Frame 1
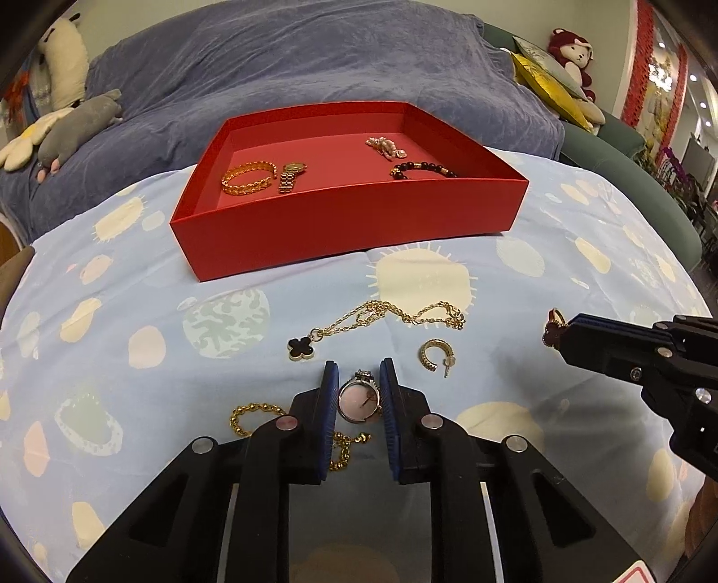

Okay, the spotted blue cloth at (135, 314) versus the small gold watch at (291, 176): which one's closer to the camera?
The spotted blue cloth

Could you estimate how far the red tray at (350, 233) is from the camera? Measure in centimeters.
16.6cm

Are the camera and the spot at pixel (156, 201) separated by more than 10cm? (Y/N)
Y

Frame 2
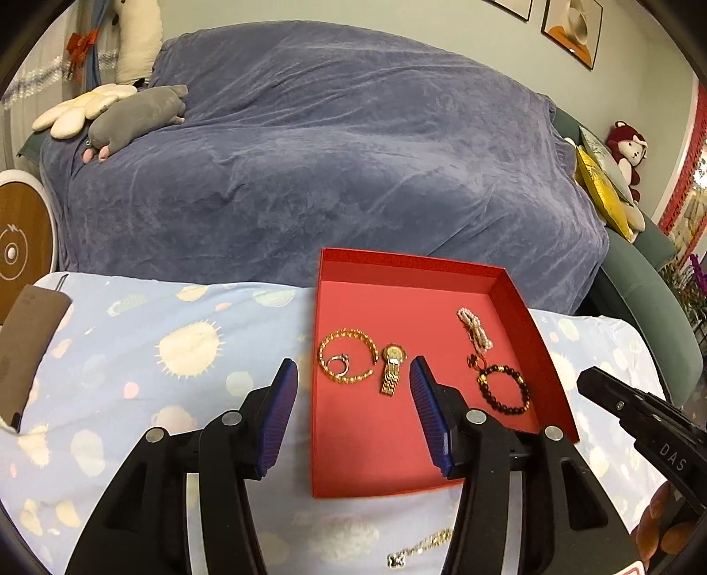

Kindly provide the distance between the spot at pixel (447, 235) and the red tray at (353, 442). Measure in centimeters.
63.4cm

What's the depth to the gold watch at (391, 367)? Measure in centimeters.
25.0cm

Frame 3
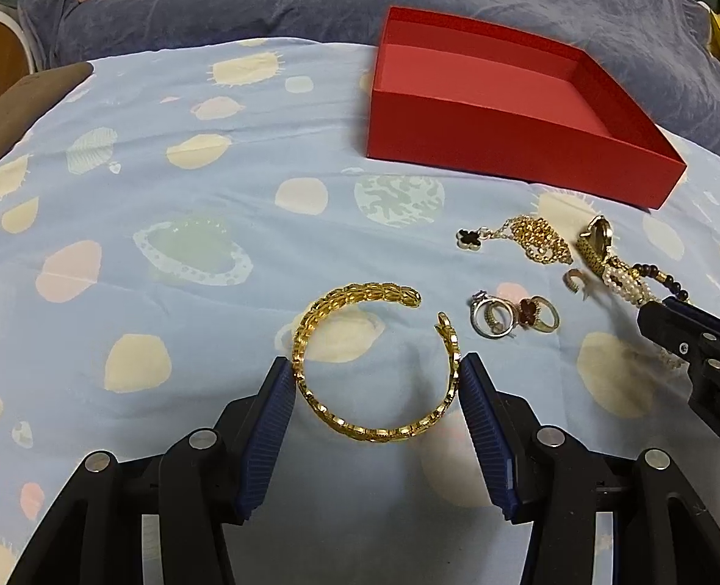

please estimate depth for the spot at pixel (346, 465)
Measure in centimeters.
13.0cm

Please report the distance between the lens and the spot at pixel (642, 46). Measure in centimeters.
63.3cm

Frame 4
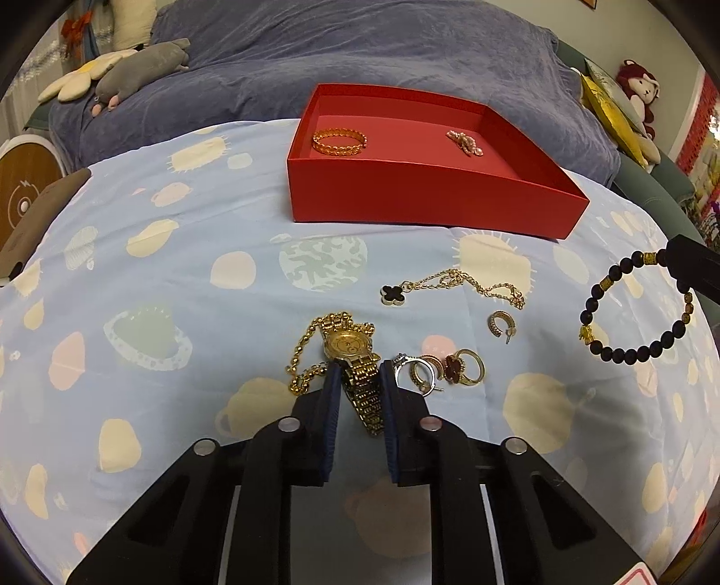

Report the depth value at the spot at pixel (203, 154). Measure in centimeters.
23.5cm

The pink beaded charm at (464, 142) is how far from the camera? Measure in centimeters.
28.1cm

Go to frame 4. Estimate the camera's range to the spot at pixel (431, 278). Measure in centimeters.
16.7cm

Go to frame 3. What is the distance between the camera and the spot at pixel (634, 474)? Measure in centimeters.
6.0cm

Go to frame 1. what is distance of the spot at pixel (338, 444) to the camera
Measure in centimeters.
10.9cm

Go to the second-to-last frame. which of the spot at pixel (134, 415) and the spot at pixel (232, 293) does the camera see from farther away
The spot at pixel (232, 293)

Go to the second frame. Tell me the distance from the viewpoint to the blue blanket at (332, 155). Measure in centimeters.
63.4cm

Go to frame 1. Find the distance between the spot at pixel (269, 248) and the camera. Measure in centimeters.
15.6cm

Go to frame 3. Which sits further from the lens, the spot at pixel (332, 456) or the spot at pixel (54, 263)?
The spot at pixel (54, 263)

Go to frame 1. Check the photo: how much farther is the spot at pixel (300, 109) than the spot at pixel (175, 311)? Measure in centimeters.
13.7cm

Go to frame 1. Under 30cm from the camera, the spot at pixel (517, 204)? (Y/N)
Y

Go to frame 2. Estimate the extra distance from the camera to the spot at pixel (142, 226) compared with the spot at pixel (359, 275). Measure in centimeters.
28.1cm

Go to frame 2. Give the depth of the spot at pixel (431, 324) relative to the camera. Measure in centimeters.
30.4cm

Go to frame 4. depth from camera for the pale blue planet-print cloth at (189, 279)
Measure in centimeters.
14.7cm

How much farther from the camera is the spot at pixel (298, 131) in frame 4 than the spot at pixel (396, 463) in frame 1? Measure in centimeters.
10.5cm

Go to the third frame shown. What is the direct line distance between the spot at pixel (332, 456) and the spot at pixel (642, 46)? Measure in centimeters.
115.4cm

